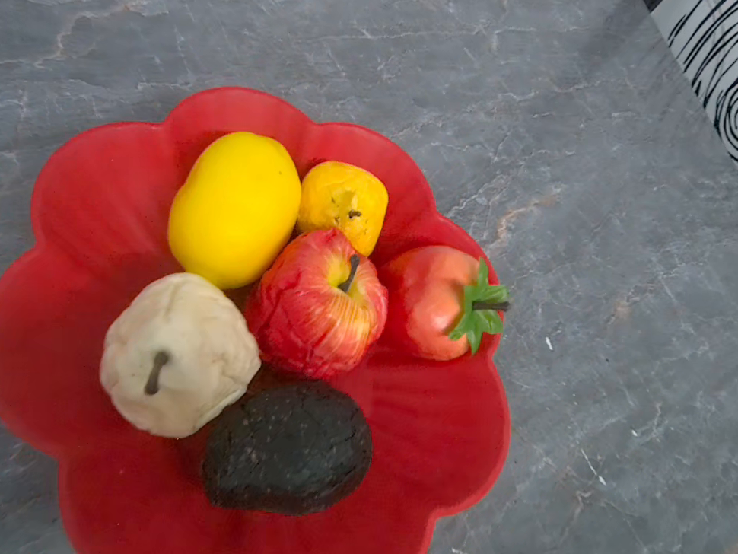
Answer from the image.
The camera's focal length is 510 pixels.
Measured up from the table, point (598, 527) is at 0 millimetres.
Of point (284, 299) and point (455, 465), point (284, 299) is higher.
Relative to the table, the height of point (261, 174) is 67 millimetres.
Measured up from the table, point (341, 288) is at 67 millimetres.
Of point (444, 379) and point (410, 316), point (410, 316) is higher.
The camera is 274 millimetres above the table.
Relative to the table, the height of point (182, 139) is 44 millimetres.
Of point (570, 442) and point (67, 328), point (570, 442) is lower.
